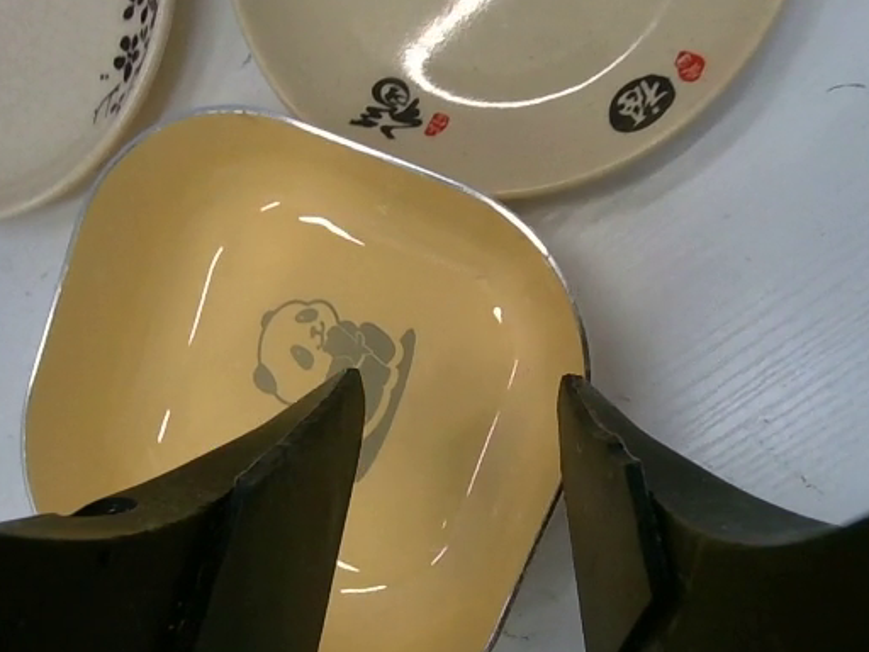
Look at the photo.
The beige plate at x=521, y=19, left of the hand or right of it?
Right
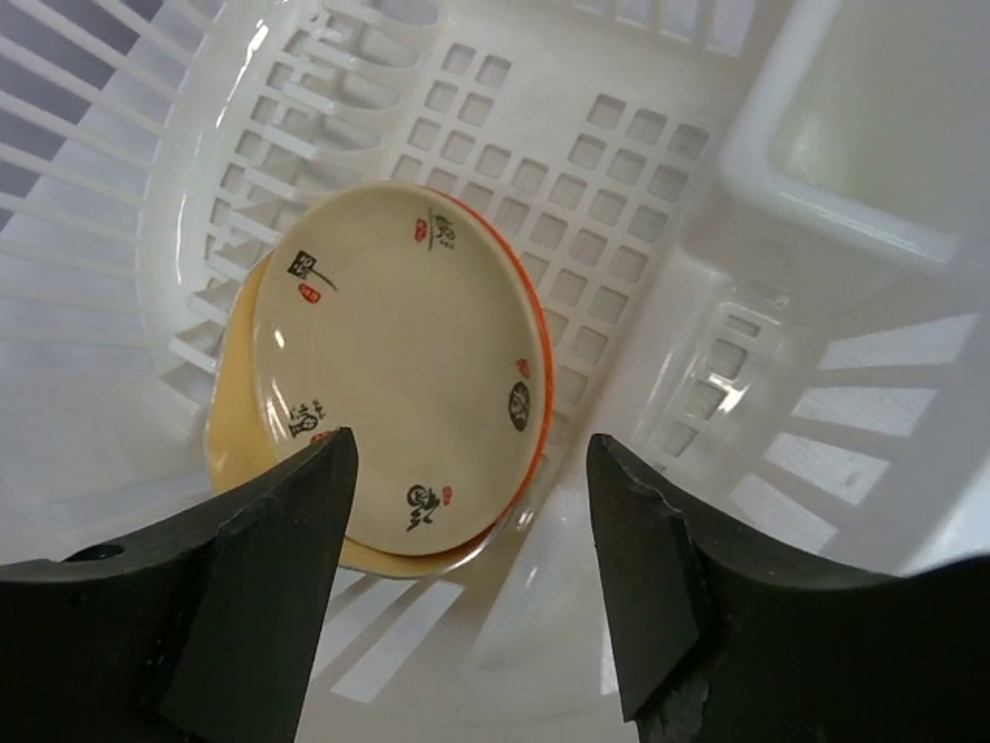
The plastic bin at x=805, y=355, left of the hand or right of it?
Right
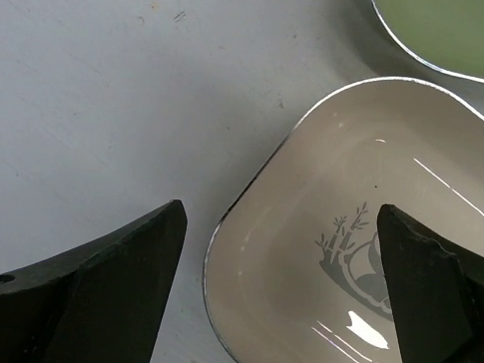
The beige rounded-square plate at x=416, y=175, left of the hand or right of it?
Right
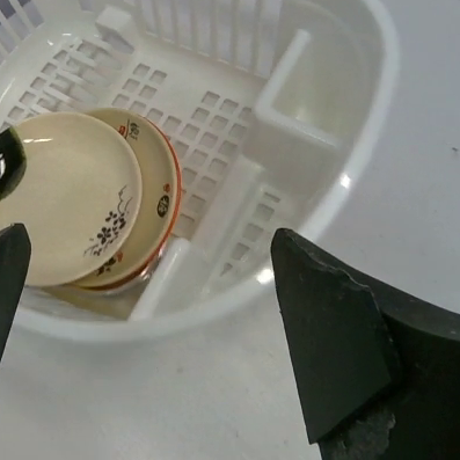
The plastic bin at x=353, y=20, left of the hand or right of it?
Right
